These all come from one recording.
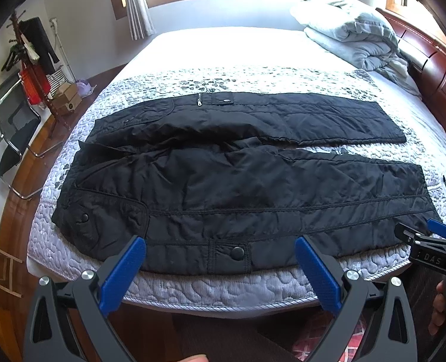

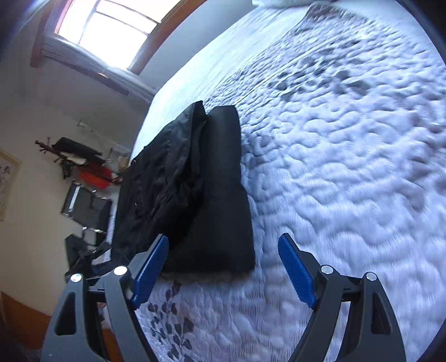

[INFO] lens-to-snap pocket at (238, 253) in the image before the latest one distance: 196 mm.
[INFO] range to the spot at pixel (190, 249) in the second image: 150 mm.
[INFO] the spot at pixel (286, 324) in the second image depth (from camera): 94 mm.
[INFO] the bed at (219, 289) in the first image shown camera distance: 183 mm.
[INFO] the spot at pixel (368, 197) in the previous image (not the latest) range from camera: 230 mm.
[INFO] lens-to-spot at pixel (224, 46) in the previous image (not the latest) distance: 780 mm.
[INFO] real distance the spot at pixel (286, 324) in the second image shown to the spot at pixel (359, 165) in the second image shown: 137 mm.
